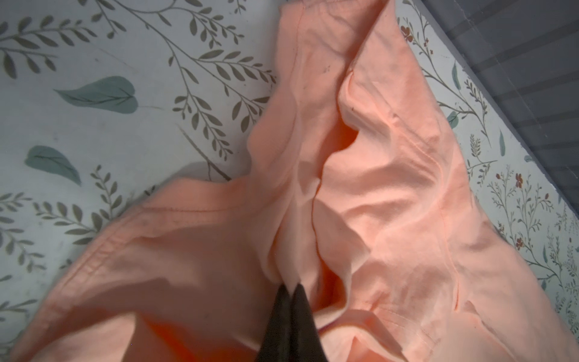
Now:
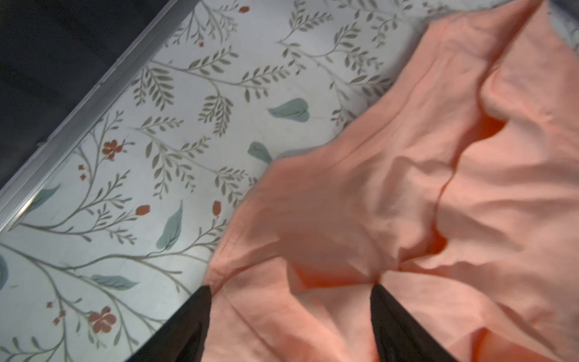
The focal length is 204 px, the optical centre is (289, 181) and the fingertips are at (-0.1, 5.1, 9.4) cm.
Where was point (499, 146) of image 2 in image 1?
[355, 154]
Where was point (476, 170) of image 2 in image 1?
[338, 179]
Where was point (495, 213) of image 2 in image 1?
[353, 220]
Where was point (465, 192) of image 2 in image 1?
[331, 203]
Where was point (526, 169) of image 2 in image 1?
[377, 173]
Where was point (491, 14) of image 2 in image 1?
[350, 2]
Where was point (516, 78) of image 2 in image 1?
[368, 81]
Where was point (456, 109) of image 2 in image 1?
[317, 115]
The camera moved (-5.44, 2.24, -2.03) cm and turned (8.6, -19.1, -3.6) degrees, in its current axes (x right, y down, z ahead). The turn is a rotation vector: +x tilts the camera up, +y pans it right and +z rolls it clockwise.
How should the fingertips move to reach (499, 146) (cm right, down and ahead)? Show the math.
In image 1: (355, 154)
Lens distortion: small
Corrected for the turn = (355, 154) rotated by (-8.6, 19.1, 3.6) degrees = (443, 190)
Shift in x = 443 - 499 = -56 px
Pixels from centre = 443 - 289 = 154 px
Depth = (focal length * move right - pixels from centre * move ahead) / shift = (204 * (-5.44) - 154 * (-2.03)) / (-56) = (-1109.76 - (-312.62)) / (-56) = -797.14 / (-56) = 14.2 cm
Right of the camera ~ 14.7 cm
Down from the camera ~ -2.3 cm
Offset = (right, down, depth) - fingertips = (14.7, -2.3, 14.2) - (-0.1, 5.1, 9.4) = (14.8, -7.4, 4.8) cm
Between the fingers? no
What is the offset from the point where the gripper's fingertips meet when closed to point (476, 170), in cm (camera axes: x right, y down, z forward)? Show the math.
In image 1: (338, 179)
Lens distortion: small
Corrected for the turn = (338, 179) rotated by (-8.6, 19.1, 3.6) degrees = (420, 218)
Shift in x = 420 - 476 = -56 px
Pixels from centre = 420 - 289 = 131 px
Depth = (focal length * move right - pixels from centre * move ahead) / shift = (204 * (-5.44) - 131 * (-2.03)) / (-56) = (-1109.76 - (-265.93)) / (-56) = -843.83 / (-56) = 15.1 cm
Right of the camera = (x - centre x) * depth / focal length = (476 - 289) * 15.1 / 204 = 13.8 cm
Down from the camera = (y - centre y) * depth / focal length = (170 - 181) * 15.1 / 204 = -0.8 cm
Offset = (right, down, depth) - fingertips = (13.8, -0.8, 15.1) - (-0.1, 5.1, 9.4) = (13.9, -5.9, 5.7) cm
Between the fingers? no
